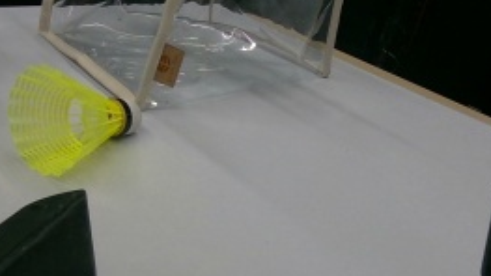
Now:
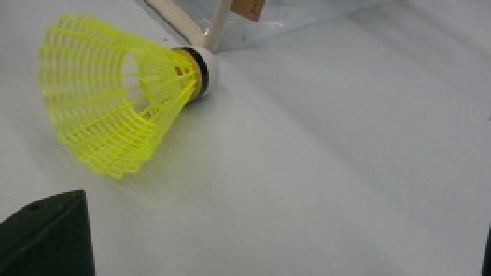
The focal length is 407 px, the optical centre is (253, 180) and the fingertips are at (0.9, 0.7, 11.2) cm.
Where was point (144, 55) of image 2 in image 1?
[86, 102]
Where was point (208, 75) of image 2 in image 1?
[131, 116]
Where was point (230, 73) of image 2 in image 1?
[153, 121]
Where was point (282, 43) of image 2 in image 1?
[196, 105]
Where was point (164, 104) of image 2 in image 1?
[98, 135]
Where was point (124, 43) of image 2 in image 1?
[71, 91]
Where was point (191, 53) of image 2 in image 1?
[119, 101]
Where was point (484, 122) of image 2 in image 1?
[362, 161]
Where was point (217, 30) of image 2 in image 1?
[144, 94]
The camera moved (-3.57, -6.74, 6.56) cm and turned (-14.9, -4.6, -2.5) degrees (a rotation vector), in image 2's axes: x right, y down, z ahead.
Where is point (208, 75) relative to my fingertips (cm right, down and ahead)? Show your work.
Same point in image 1: (131, 116)
Lens distortion: small
Corrected for the turn = (131, 116) rotated by (14.9, 4.6, 2.5) degrees = (163, -2)
Shift in y = -2 − 75 = -77 px
Pixels from centre = -2 − 180 = -182 px
Depth = (focal length × move down − pixels from centre × move ahead) ÷ shift = (407 × (-6.74) − (-182) × 6.56) ÷ (-77) = (-2743.18 − (-1193.92)) ÷ (-77) = -1549.26 ÷ (-77) = 20.1 cm
Right of the camera = (x − centre x) × depth ÷ focal length = (208 − 253) × 20.1 ÷ 407 = -2.2 cm
Down from the camera = (y − centre y) × depth ÷ focal length = (75 − 180) × 20.1 ÷ 407 = -5.2 cm
From the fingertips = (right, down, depth) − fingertips = (-2.2, -5.2, 20.1) − (0.9, 0.7, 11.2) = (-3.1, -5.9, 8.9) cm
Between the fingers? no
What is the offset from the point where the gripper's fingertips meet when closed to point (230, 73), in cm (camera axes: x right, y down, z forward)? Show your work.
Same point in image 1: (153, 121)
Lens distortion: small
Corrected for the turn = (153, 121) rotated by (14.9, 4.6, 2.5) degrees = (186, 4)
Shift in y = 4 − 73 = -69 px
Pixels from centre = 4 − 180 = -176 px
Depth = (focal length × move down − pixels from centre × move ahead) ÷ shift = (407 × (-6.74) − (-176) × 6.56) ÷ (-69) = (-2743.18 − (-1154.56)) ÷ (-69) = -1588.62 ÷ (-69) = 23.0 cm
Right of the camera = (x − centre x) × depth ÷ focal length = (230 − 253) × 23.0 ÷ 407 = -1.3 cm
Down from the camera = (y − centre y) × depth ÷ focal length = (73 − 180) × 23.0 ÷ 407 = -6.0 cm
From the fingertips = (right, down, depth) − fingertips = (-1.3, -6.0, 23.0) − (0.9, 0.7, 11.2) = (-2.2, -6.7, 11.8) cm
Between the fingers? no
